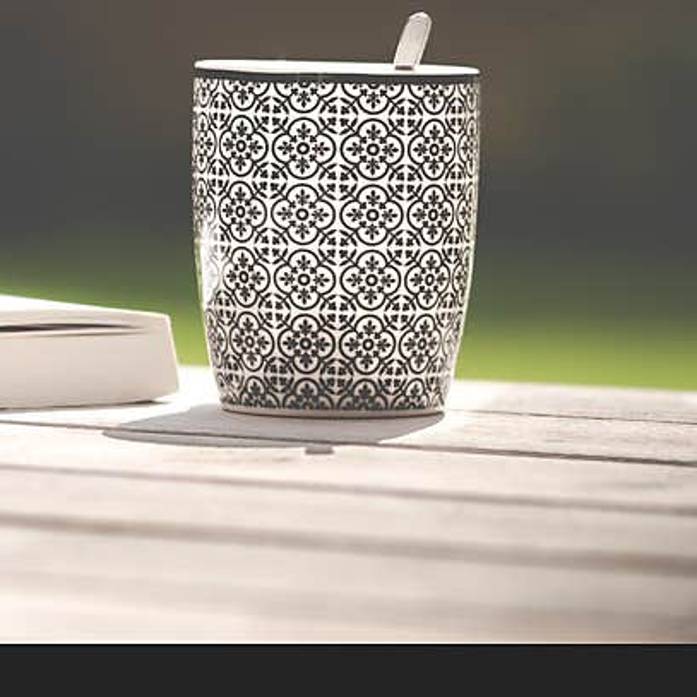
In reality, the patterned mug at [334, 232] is 76mm wide.
